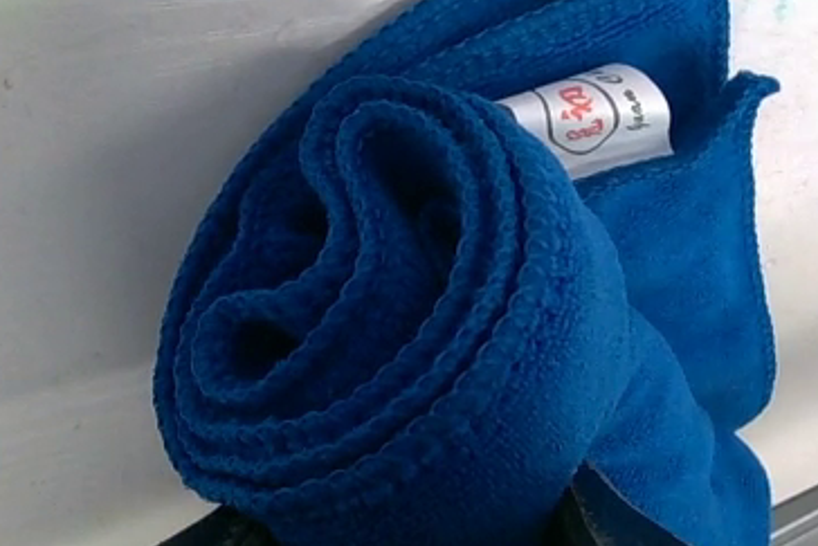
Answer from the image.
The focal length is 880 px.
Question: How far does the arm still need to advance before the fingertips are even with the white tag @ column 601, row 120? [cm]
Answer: About 3.3 centimeters

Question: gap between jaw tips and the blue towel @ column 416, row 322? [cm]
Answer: About 4.5 centimeters

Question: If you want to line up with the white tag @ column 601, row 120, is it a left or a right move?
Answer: Right

